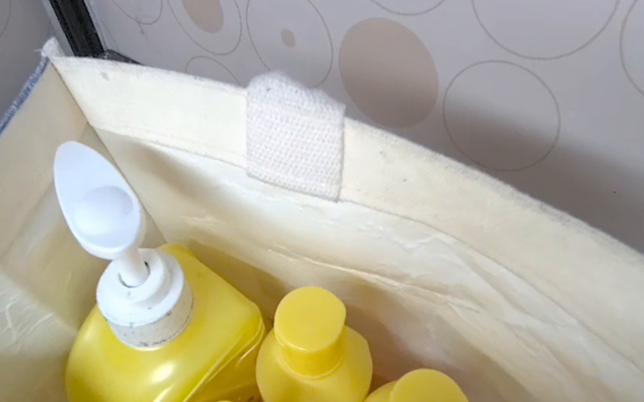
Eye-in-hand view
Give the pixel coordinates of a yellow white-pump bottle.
(156, 370)
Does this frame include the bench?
no
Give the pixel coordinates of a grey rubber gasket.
grey rubber gasket not visible
